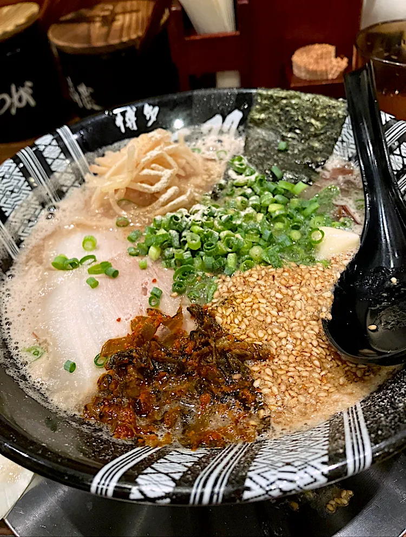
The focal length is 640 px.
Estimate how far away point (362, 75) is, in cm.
50.0
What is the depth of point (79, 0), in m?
0.70
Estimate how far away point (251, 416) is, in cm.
42.4
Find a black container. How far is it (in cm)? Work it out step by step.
Position in the image: (117, 75)
Edge pixels: (67, 84), (174, 66)
Apparent span = sqrt((174 - 67)^2 + (84 - 66)^2) = 109 px
Actual span ≈ 11.0 cm
Depth = focal length * actual span / apparent span = 640 * 11.0 / 109 = 64.6 cm
